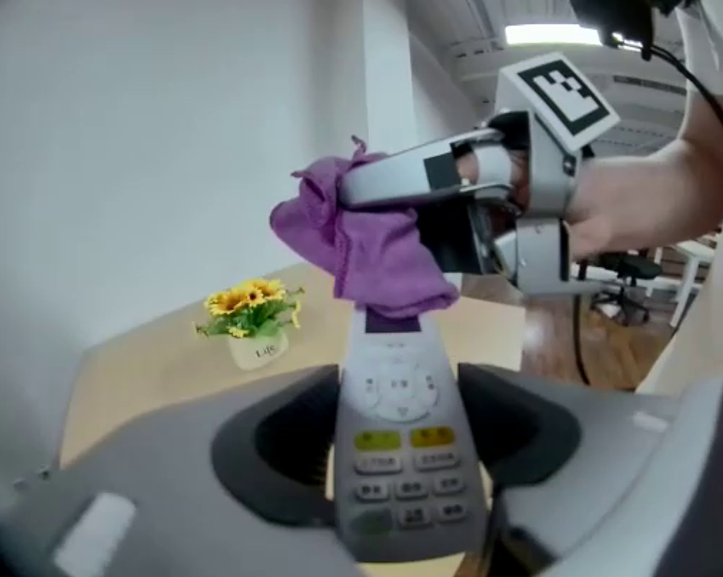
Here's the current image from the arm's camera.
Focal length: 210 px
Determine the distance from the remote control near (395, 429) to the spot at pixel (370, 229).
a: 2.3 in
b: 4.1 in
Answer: b: 4.1 in
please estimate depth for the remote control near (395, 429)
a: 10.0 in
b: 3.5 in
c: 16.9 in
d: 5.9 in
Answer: b: 3.5 in
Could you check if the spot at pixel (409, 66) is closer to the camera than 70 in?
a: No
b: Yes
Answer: b: Yes
